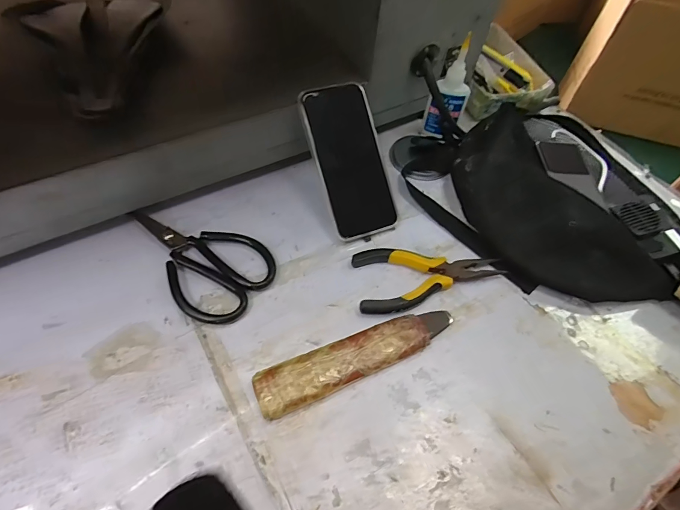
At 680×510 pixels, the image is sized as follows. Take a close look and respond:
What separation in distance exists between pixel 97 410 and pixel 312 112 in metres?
0.339

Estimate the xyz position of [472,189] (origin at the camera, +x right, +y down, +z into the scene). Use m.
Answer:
(0.148, -0.074, 0.432)

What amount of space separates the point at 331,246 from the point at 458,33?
0.302m

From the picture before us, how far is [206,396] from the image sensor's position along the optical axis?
330 millimetres

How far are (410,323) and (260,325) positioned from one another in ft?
0.463

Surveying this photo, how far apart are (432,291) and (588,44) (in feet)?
6.860

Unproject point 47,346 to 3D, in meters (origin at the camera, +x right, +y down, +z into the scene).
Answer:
(-0.260, 0.081, 0.344)

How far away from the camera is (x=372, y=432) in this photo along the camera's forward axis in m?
0.321

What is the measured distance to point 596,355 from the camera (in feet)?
1.216

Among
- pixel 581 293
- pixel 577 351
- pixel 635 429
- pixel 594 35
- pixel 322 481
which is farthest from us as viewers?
pixel 594 35

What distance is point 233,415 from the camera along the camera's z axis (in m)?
0.323

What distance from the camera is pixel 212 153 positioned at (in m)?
0.430

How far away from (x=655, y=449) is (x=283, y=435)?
31.1 centimetres

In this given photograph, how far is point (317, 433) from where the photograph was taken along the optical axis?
12.52 inches

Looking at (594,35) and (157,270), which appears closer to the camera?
(157,270)

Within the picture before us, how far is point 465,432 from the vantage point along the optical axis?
1.064 feet

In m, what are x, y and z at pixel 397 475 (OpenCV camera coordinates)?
(0.045, 0.174, 0.306)

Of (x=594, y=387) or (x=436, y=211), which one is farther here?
(x=436, y=211)

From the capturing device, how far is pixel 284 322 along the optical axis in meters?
0.372

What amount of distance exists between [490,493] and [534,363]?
0.124 meters

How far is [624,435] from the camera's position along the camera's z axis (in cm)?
33.1

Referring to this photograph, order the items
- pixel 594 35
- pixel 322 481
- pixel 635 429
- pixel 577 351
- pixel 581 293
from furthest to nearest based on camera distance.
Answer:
1. pixel 594 35
2. pixel 581 293
3. pixel 577 351
4. pixel 635 429
5. pixel 322 481

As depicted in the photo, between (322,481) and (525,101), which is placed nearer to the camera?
(322,481)
